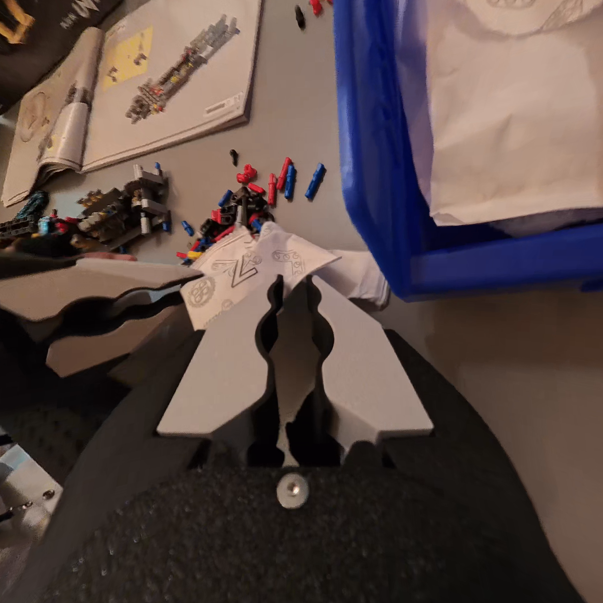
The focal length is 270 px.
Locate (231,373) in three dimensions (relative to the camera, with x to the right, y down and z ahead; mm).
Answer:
(-21, 21, 78)

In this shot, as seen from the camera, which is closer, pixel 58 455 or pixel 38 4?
pixel 58 455

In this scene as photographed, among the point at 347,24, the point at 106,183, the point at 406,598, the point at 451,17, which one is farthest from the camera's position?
the point at 106,183

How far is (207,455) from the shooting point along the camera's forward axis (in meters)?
0.061

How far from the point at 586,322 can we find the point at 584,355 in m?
0.014

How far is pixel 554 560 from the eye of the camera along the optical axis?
0.146 feet

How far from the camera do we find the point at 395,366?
81mm

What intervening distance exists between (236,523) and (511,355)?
0.460 ft

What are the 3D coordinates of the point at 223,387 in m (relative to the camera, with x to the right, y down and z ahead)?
(-0.022, 0.024, 0.073)

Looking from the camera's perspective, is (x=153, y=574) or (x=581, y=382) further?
(x=581, y=382)

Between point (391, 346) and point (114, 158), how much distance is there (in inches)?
14.64

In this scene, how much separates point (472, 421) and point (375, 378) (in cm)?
2.4

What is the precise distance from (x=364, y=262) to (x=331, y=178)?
6.7cm

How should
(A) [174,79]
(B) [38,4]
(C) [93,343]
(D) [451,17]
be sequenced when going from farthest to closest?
(B) [38,4] → (A) [174,79] → (C) [93,343] → (D) [451,17]

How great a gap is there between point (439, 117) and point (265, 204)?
133mm

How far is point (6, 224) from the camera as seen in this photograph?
37.8cm

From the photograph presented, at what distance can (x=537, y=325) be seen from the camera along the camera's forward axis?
0.417 ft

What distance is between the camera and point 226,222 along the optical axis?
0.703ft

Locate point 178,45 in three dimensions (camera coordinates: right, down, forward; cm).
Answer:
(-12.9, -26.7, 28.3)

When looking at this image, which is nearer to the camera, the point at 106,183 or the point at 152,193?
the point at 152,193

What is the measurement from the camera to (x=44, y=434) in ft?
0.849

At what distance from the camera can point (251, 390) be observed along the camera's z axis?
0.239ft

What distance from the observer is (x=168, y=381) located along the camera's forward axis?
0.246ft
